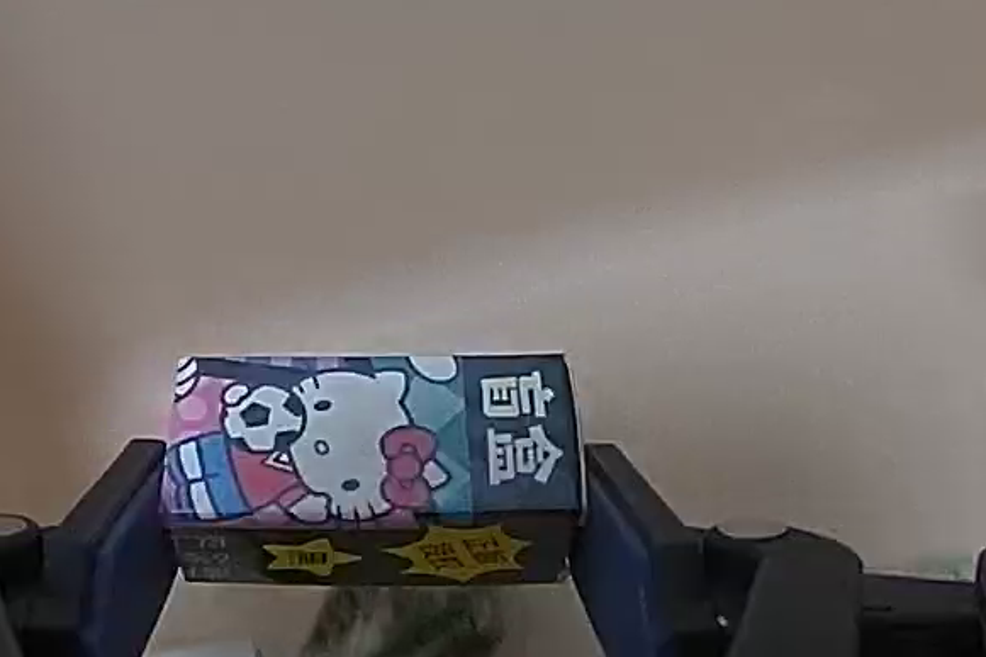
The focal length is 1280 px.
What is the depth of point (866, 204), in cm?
29.2
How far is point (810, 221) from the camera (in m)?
0.291
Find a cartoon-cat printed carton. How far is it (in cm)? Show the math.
Pixel: (304, 466)
Opposite edges: (165, 470), (581, 470)
Size in the image = 581 - 165 = 416 px
Actual size ≈ 4.8 cm
Distance from the camera = focal length × actual size / size in the image = 1280 × 4.8 / 416 = 14.8 cm
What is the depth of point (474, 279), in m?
0.285
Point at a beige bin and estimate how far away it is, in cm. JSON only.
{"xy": [747, 90], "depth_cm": 26.8}
